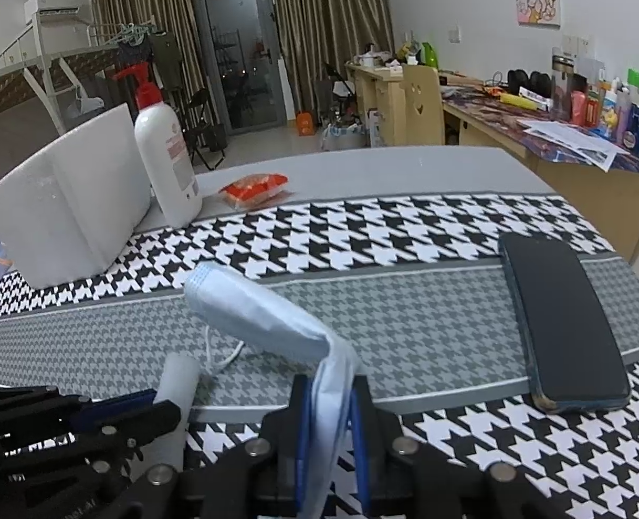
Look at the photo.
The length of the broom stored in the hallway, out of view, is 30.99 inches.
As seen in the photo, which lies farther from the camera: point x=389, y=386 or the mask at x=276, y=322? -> point x=389, y=386
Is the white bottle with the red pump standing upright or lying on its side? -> Standing upright
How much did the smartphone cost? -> The photo can't tell me that.
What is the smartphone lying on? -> The houndstooth-patterned tablecloth
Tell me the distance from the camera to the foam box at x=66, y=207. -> 24.8 centimeters
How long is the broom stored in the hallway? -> 30.99 inches
